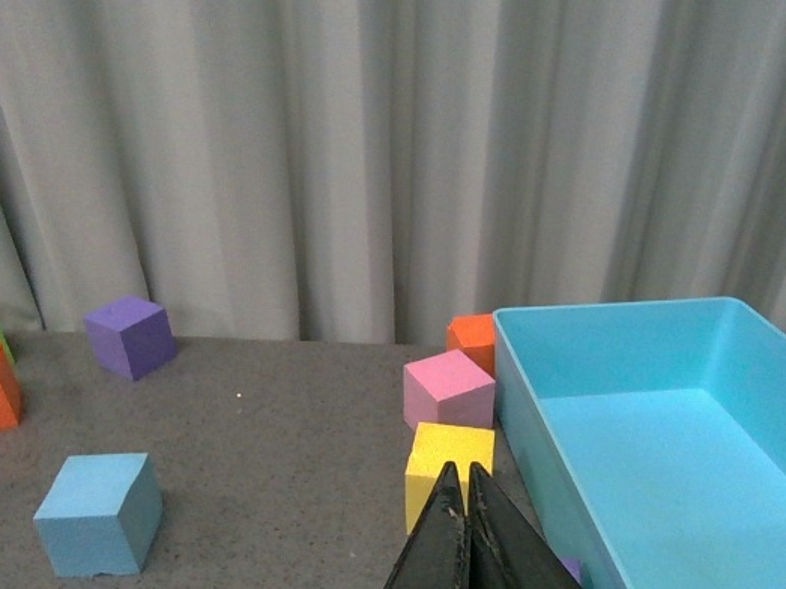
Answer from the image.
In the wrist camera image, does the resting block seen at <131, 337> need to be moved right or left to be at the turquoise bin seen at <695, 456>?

Right.

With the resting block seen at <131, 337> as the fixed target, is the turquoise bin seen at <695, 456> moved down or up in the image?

Up.

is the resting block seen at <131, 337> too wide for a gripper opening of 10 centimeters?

No.

